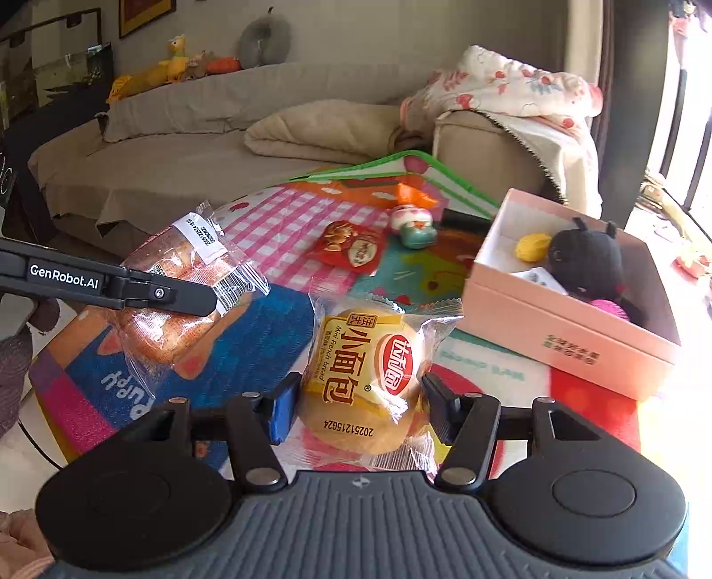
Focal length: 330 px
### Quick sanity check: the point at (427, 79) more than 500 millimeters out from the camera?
yes

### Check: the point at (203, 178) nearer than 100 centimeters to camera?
yes

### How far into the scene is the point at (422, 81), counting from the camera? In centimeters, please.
It's about 91.7 centimeters away.

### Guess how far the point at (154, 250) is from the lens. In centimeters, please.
The depth is 16.6 centimeters.

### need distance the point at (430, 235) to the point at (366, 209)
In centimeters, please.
12.5 centimeters

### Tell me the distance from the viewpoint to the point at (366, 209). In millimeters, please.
443 millimeters from the camera.

